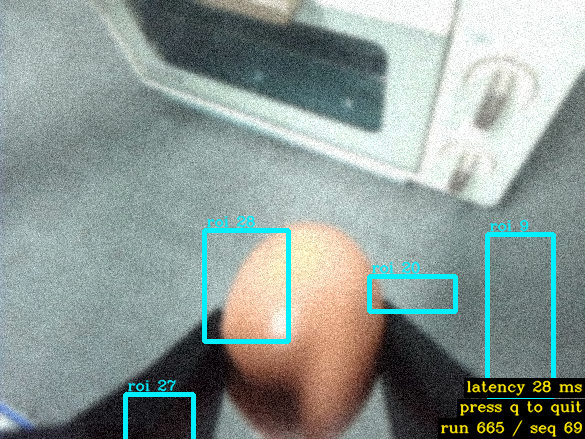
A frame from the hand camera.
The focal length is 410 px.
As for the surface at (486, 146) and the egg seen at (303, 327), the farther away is the surface at (486, 146).
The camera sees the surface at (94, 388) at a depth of 13.1 inches.
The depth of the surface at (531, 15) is 7.4 inches.
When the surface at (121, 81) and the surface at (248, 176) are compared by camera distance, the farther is the surface at (121, 81).
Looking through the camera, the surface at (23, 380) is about 13.4 inches away.
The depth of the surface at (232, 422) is 12.2 inches.
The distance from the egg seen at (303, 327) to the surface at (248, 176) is 12.9 inches.
